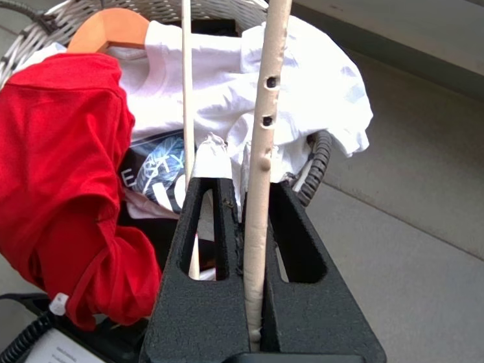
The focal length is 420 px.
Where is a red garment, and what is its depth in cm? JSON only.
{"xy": [43, 162], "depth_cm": 35.1}
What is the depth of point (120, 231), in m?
0.418
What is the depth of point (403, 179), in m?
0.686
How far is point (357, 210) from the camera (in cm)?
69.2
